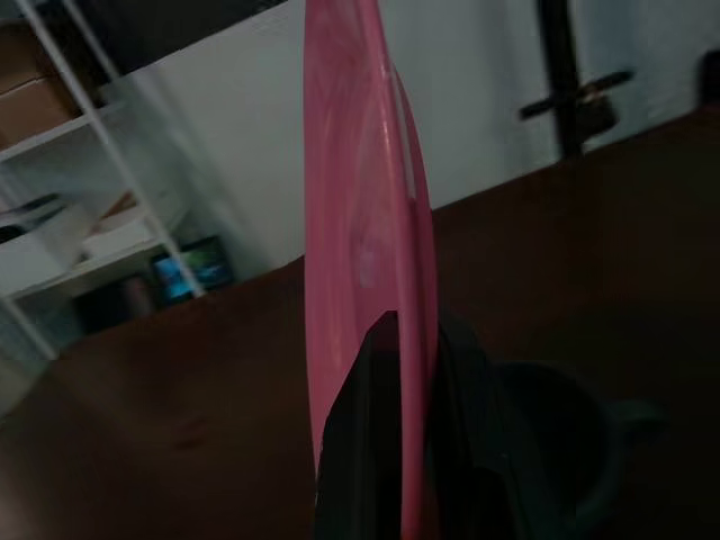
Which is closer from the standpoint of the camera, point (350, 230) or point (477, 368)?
point (477, 368)

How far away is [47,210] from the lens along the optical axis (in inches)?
46.41

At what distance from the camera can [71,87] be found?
95.5 cm

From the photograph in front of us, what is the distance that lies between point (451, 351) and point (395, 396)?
0.046ft

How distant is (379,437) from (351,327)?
12.1 cm

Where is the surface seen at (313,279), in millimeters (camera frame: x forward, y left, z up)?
(220, 23, -9)

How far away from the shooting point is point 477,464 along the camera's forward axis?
0.205 ft

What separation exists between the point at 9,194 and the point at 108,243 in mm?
407

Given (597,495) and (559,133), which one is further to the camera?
(559,133)

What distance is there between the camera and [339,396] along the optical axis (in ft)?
0.255

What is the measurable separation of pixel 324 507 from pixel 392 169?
4.9 cm

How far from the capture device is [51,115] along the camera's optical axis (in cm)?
101.5

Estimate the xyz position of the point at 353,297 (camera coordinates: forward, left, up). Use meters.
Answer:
(0.183, 0.003, -0.015)

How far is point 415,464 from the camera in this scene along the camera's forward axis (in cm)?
6.5

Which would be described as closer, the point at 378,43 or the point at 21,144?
the point at 378,43

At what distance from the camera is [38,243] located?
1.096 metres

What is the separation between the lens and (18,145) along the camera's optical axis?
1024 mm

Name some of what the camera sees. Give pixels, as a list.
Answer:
- dark cup (563, 440)
